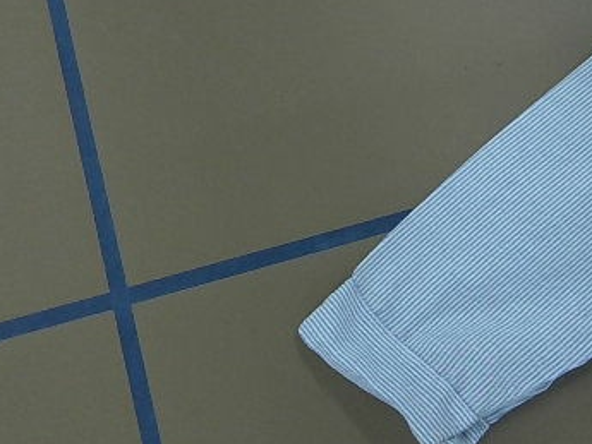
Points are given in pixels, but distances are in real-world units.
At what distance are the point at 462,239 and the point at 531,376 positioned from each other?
8.6 cm

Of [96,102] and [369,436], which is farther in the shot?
[96,102]

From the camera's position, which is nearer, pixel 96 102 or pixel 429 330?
pixel 429 330

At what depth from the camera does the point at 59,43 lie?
19.56 inches

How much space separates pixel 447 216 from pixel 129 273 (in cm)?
18.8

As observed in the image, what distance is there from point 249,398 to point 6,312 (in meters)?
0.146

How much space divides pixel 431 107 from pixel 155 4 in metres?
0.185

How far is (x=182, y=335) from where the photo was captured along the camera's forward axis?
465 millimetres

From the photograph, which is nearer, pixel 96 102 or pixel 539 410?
pixel 539 410

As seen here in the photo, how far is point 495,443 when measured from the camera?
17.78 inches

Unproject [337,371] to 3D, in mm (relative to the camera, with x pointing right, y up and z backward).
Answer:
(24, -85, -460)

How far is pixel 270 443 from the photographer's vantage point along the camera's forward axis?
1.489 feet

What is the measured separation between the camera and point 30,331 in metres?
0.467

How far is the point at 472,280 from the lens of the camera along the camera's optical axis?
462 mm

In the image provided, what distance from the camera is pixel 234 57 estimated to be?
0.494m

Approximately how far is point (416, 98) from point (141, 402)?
239mm

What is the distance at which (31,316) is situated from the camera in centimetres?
46.8

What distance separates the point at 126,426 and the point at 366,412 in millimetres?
133

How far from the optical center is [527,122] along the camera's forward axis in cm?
48.3

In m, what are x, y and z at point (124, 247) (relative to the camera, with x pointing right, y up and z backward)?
(-0.099, -0.014, -0.474)

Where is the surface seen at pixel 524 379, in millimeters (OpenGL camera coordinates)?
(129, -89, -449)
